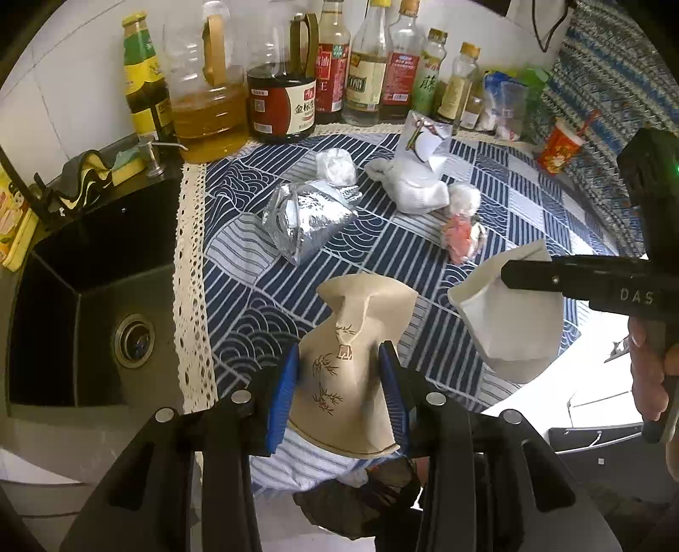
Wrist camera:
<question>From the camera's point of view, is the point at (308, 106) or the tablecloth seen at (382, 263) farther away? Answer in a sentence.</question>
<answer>The more distant is the point at (308, 106).</answer>
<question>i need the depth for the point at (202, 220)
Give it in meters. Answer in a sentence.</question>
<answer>I'd say 0.262 meters.</answer>
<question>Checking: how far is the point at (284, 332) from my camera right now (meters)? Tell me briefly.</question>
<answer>Estimated at 0.215 meters.</answer>
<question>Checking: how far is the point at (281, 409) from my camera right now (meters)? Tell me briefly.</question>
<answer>0.080 meters, roughly.</answer>
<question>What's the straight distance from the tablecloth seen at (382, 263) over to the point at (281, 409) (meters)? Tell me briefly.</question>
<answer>Best guess: 0.199 meters.</answer>
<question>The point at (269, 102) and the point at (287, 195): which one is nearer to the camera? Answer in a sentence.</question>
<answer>The point at (287, 195) is nearer.</answer>
